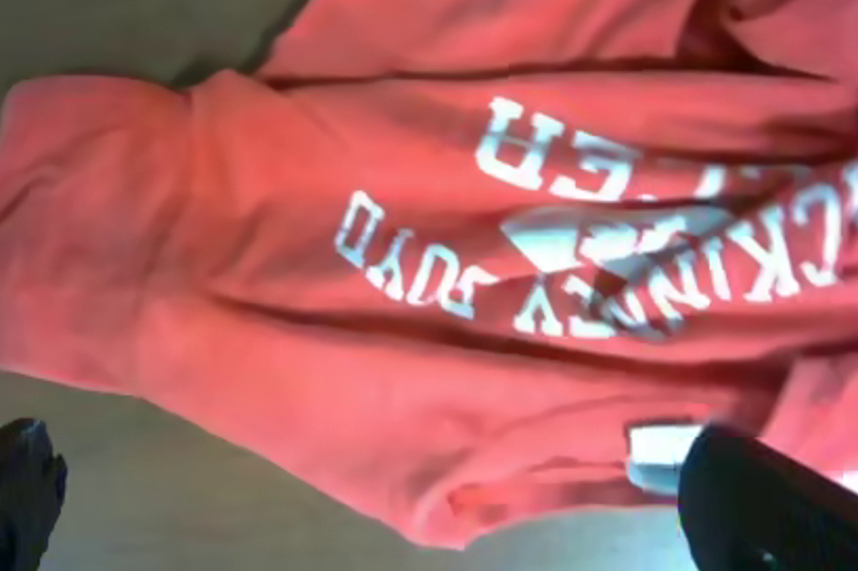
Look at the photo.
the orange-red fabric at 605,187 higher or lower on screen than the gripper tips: Higher.
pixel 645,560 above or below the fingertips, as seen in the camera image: Below.
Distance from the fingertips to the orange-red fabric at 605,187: 26 cm.
